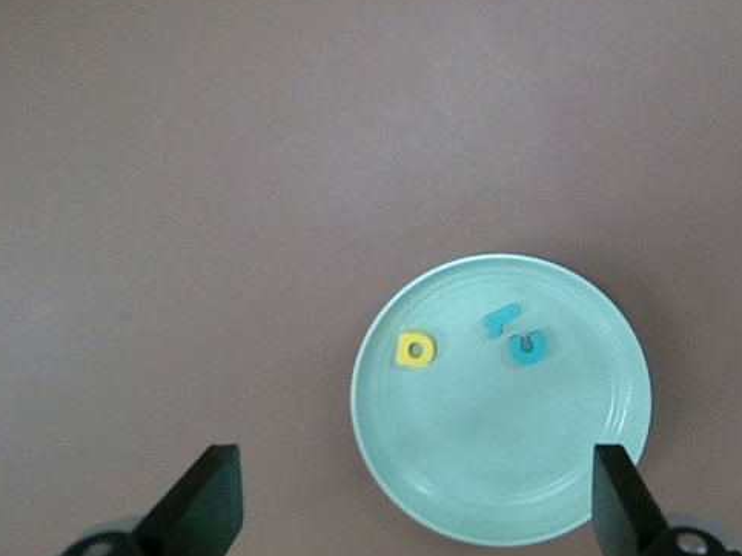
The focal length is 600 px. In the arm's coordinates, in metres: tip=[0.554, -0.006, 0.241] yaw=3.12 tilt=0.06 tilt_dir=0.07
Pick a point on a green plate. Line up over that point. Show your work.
Green plate: at (477, 440)
Going straight down, the gripper lands at: (464, 289)
Offset right in the image ≈ 0.007 m
Offset up in the image ≈ -0.106 m
Image right, in the arm's axes = (cos(yaw), sin(yaw)) = (cos(3.12), sin(3.12)) = (-1.000, 0.022)
Image up, in the arm's axes = (-sin(yaw), cos(yaw)) = (-0.022, -1.000)
Move = offset right × image right + offset up × image up = 0.007 × (-1.000, 0.022) + (-0.106) × (-0.022, -1.000) = (-0.005, 0.106) m
New position = tip + move = (0.554, -0.006) + (-0.005, 0.106) = (0.549, 0.100) m
Length of the move = √((-0.005)² + 0.106²) = 0.106 m
Already lined up (within 0.02 m)? 0.106 ≥ 0.02, so no
